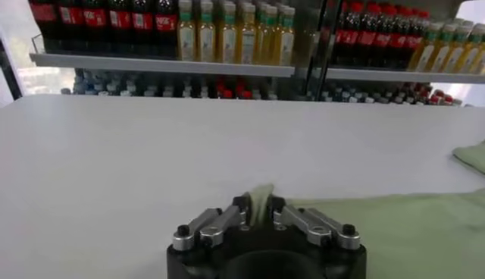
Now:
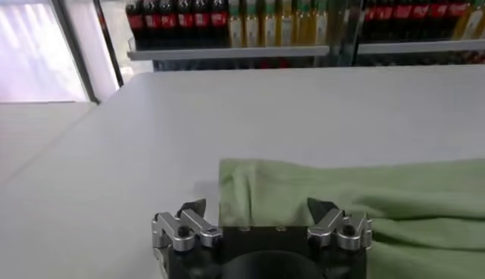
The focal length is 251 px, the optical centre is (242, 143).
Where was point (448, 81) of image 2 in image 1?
[466, 132]
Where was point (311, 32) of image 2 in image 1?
[274, 50]
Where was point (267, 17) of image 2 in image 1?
[226, 27]
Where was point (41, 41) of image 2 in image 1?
out of view
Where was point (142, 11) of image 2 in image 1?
[55, 1]
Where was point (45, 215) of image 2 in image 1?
out of view
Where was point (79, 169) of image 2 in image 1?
out of view
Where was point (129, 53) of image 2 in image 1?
[33, 55]
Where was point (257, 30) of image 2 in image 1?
[213, 42]
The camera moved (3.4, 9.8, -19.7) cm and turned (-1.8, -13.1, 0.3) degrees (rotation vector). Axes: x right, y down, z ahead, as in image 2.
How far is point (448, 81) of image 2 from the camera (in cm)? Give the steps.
Same point in image 1: (466, 132)
Lens distortion: small
Corrected for the turn = (466, 132) rotated by (1.8, 13.1, -0.3) degrees = (599, 118)
Shift in x = 599 - 448 = 151 px
Pixels from centre = 599 - 242 = 357 px
Depth = (focal length · move right - pixels from centre · move ahead) / shift = (251 · 3.4 - 357 · (-19.7)) / 151 = (853.4 - (-7032.9)) / 151 = 7886.3 / 151 = 52.2 cm
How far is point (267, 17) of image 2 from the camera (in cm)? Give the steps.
Same point in image 1: (226, 27)
Lens distortion: small
Corrected for the turn = (226, 27) rotated by (1.8, 13.1, -0.3) degrees = (283, 16)
Shift in x = 283 - 267 = 16 px
Pixels from centre = 283 - 242 = 41 px
Depth = (focal length · move right - pixels from centre · move ahead) / shift = (251 · 3.4 - 41 · (-19.7)) / 16 = (853.4 - (-807.7)) / 16 = 1661.1 / 16 = 103.8 cm
